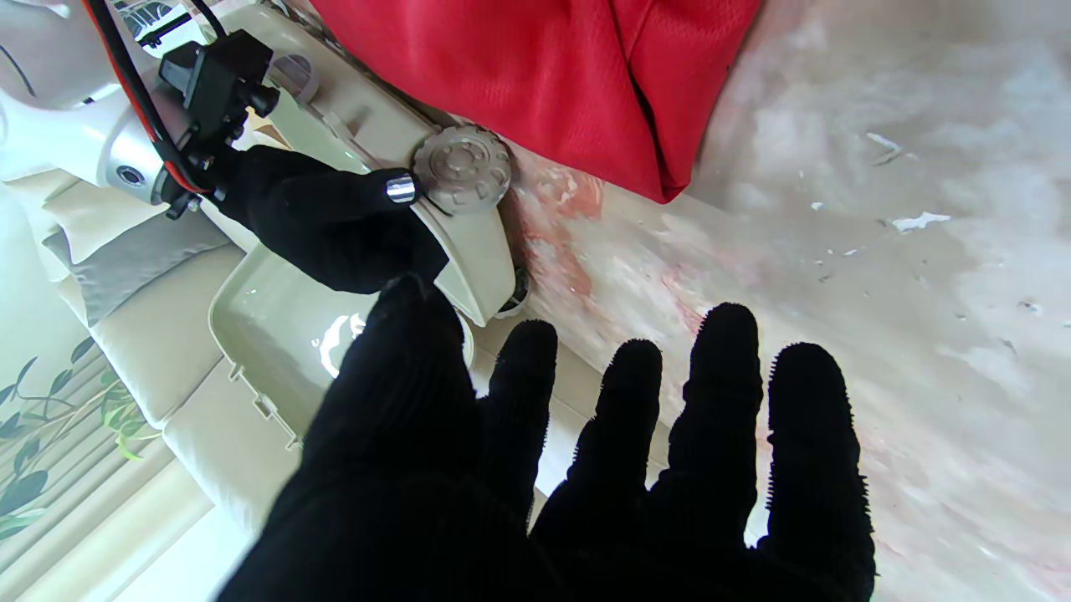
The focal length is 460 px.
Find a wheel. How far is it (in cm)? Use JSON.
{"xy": [463, 168], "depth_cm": 26.9}
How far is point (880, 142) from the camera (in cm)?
12.4
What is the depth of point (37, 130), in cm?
21.7
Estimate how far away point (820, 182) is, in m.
0.145
